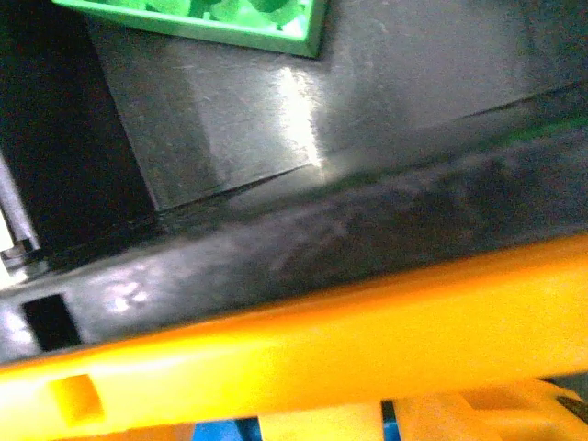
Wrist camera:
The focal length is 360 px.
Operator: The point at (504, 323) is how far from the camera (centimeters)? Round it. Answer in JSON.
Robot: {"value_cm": 4}
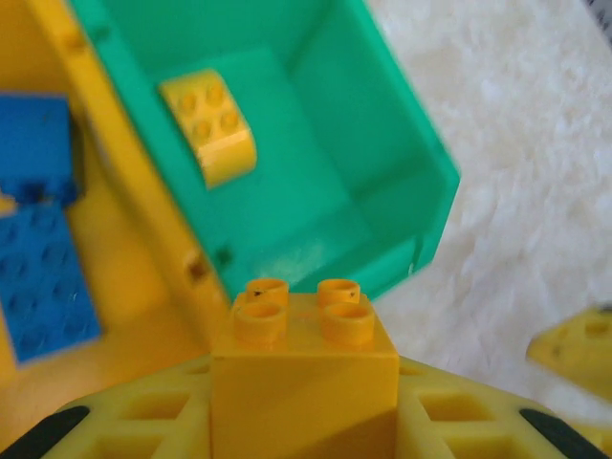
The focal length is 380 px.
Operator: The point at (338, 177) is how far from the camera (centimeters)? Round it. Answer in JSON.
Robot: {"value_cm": 24}
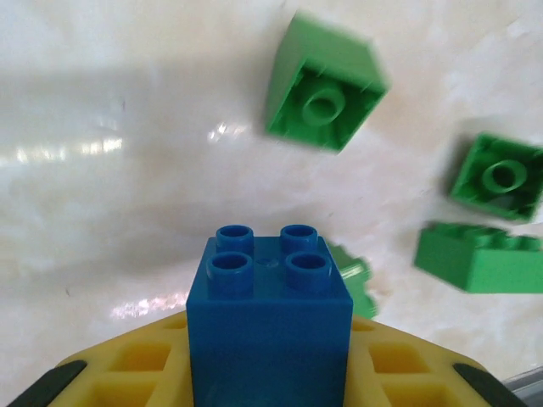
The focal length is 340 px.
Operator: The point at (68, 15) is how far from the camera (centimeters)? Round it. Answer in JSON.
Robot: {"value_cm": 11}
